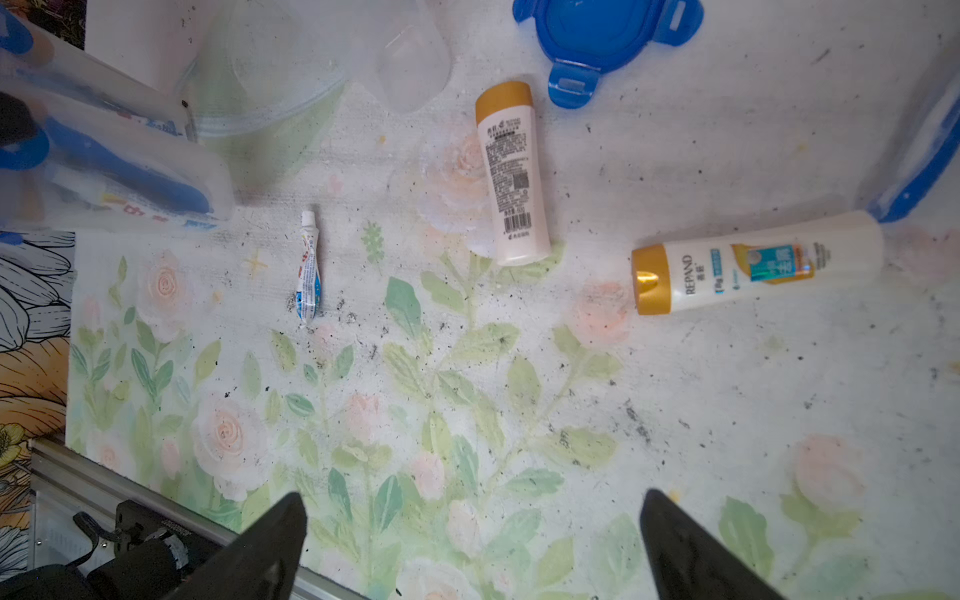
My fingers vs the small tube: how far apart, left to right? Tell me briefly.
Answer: Approximately 15.0 cm left.
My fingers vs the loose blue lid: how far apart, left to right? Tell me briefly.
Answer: Approximately 9.3 cm right.
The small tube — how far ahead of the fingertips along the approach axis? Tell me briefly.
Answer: Roughly 22.7 cm.
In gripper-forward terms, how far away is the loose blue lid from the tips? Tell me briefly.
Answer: Around 23.0 cm forward.
